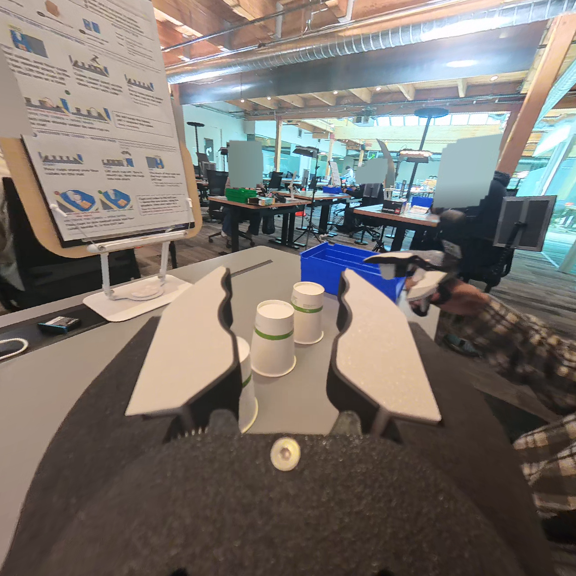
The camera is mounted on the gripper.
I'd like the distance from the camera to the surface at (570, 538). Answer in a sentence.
That's 231 mm.
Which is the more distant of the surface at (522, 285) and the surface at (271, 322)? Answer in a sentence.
My answer is the surface at (522, 285).
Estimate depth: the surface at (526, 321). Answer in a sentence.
It's about 413 mm away.
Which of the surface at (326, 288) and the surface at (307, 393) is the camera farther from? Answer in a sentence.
The surface at (326, 288) is the more distant one.
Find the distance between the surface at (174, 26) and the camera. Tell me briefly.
Around 4307 mm.
